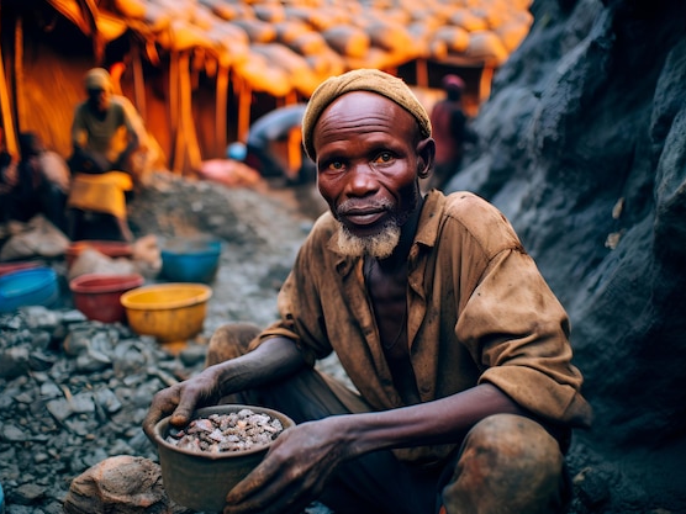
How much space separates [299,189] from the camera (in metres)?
9.80

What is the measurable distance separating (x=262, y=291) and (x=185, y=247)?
101cm

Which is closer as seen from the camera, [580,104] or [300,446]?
[300,446]

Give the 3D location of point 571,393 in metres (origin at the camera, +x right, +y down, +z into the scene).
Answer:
(0.63, 0.38, 1.37)

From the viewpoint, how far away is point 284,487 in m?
1.27

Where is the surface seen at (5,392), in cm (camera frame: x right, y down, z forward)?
(-197, 79, 280)

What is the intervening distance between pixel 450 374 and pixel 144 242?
4.83m

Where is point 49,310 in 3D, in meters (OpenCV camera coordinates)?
(-2.37, 0.43, 3.88)

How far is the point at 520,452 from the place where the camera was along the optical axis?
1193mm

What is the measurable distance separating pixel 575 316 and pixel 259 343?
1.65m

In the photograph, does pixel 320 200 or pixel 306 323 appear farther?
pixel 320 200

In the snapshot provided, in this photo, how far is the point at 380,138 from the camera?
1712 millimetres

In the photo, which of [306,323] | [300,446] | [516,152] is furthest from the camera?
[516,152]

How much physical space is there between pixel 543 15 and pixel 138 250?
5128mm

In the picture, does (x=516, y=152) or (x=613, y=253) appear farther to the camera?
(x=516, y=152)

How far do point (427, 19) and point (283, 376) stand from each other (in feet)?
55.8

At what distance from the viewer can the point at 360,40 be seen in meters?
13.4

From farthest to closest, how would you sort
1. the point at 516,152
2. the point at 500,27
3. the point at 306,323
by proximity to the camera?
the point at 500,27
the point at 516,152
the point at 306,323

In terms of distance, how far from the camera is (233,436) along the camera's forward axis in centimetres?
154

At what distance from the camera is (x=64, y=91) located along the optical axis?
7057 mm

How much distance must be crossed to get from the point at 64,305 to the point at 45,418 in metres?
1.94

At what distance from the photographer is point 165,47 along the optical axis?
7.97 metres

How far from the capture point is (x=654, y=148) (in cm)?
226
